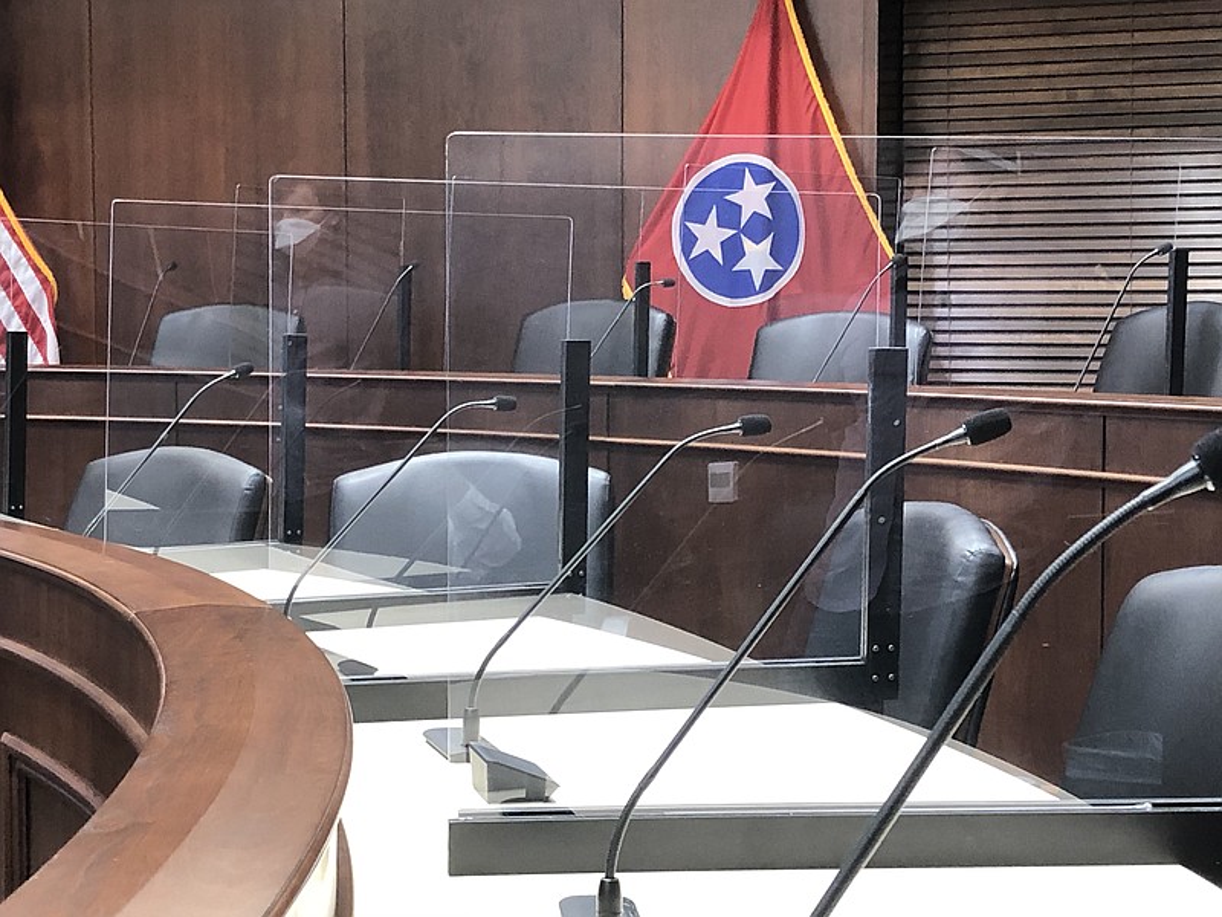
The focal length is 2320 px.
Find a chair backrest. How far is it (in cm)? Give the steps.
Location: (469, 517)
Endpoints: (332, 502), (607, 544)
Size in pixels = sqrt((607 - 332)^2 + (544 - 502)^2) = 278 px
Physical size: about 46.6 cm
Distance = focal length * physical size / size in pixels = 2320 * 46.6 / 278 = 388.9 cm
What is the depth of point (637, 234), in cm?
394.9
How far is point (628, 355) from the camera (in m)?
3.959
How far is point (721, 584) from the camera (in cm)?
381.9
